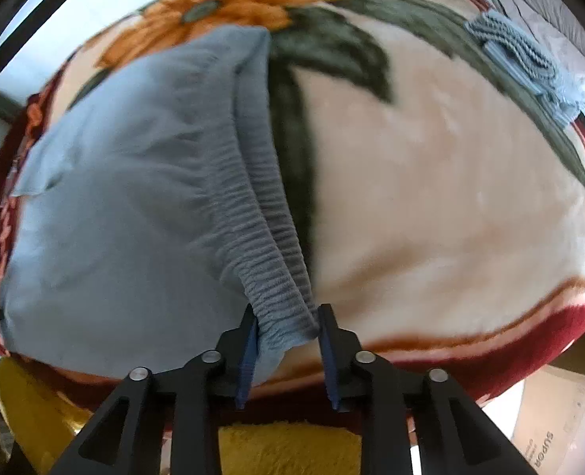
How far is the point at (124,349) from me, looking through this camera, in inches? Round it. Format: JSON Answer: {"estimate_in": 5}
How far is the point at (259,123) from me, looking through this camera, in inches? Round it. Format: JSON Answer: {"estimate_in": 5}
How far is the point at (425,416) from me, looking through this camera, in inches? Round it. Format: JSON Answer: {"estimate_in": 2}
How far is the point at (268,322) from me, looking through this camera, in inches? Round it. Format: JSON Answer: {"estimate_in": 4}
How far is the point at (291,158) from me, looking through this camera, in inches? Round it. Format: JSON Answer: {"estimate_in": 6}
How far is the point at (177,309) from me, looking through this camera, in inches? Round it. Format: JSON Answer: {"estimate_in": 5}
